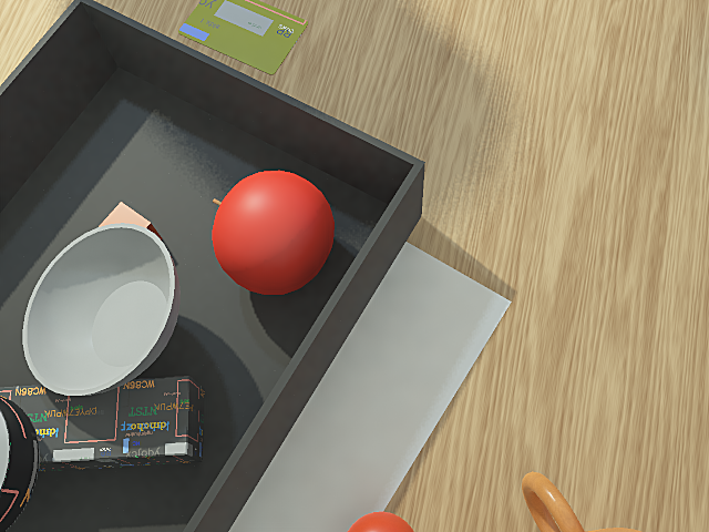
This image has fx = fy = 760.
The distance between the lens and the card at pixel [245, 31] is 22.7 in.
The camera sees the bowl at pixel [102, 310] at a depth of 18.7 in.
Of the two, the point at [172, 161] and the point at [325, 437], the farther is the point at [172, 161].
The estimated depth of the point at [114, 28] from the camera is 20.1 in.
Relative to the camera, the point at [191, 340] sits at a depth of 19.3 in.
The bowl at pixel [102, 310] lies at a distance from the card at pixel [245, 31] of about 9.5 in.
